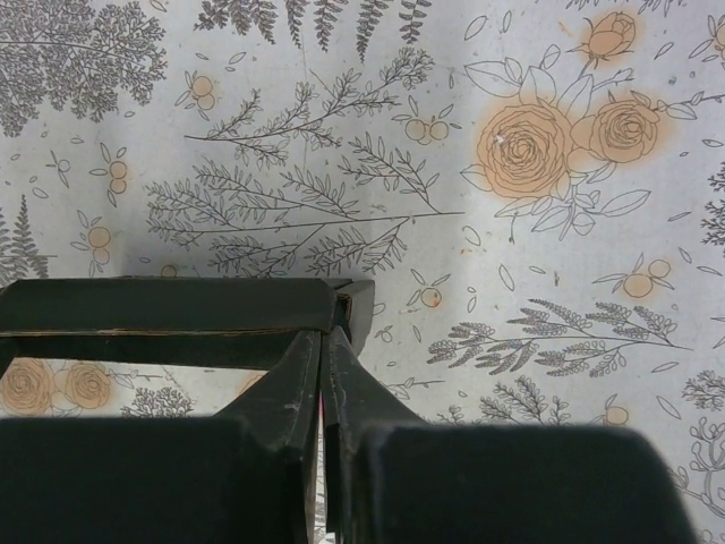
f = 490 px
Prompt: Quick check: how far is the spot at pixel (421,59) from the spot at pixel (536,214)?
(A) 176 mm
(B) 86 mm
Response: (B) 86 mm

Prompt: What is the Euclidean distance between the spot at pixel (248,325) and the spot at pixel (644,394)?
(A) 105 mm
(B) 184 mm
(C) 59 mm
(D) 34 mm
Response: (B) 184 mm

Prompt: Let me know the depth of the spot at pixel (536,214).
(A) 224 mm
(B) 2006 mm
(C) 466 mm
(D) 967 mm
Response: (A) 224 mm

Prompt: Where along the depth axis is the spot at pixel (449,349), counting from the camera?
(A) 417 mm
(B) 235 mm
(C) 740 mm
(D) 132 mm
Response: (B) 235 mm

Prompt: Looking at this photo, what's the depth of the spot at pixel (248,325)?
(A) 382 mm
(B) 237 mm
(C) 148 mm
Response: (C) 148 mm

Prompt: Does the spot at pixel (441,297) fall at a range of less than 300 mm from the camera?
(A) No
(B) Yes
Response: (B) Yes

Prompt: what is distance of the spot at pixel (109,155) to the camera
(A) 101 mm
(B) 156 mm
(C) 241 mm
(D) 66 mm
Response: (C) 241 mm

